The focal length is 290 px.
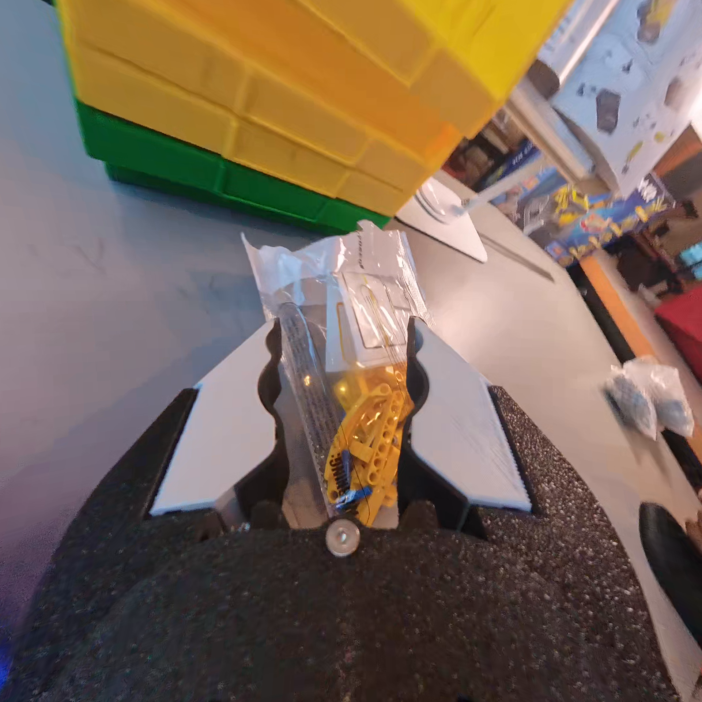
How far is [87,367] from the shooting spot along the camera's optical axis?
13.7 centimetres

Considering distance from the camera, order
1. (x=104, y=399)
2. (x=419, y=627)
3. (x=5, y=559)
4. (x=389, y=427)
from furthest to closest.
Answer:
(x=389, y=427) → (x=104, y=399) → (x=5, y=559) → (x=419, y=627)

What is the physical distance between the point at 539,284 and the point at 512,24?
52.9 centimetres

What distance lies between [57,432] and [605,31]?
528 millimetres

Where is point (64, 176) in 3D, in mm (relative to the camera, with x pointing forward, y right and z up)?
(169, -165, 100)

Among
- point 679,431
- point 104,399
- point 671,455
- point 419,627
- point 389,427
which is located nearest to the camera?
point 419,627

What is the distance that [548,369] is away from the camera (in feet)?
1.447

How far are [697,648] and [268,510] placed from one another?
0.568 meters

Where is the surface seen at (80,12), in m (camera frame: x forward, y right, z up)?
(0.110, -0.101, 0.126)

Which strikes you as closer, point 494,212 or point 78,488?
point 78,488

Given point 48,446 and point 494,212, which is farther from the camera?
point 494,212

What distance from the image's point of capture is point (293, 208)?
0.218 meters

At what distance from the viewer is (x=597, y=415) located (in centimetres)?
46.8

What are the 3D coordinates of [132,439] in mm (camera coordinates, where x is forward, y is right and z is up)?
(134, -100, -40)

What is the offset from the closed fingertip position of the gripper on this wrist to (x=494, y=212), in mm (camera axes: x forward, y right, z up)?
(506, 322, 294)

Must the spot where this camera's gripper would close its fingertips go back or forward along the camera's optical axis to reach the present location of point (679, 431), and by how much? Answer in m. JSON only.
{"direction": "forward", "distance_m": 0.353}

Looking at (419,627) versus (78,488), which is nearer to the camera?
(419,627)

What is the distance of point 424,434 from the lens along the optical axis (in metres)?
0.077

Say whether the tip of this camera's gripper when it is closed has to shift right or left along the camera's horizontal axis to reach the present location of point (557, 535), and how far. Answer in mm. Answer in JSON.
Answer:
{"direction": "right", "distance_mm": 39}

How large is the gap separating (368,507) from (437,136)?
0.238 m

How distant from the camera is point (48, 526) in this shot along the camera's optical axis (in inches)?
4.31

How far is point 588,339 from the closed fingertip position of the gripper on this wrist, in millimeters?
696

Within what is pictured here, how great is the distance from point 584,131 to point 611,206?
45.8 cm

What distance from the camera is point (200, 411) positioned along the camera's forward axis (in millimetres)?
83

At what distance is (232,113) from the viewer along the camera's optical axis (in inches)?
5.99

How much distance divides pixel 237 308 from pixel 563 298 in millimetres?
729

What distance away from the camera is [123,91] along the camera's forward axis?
13.3 cm
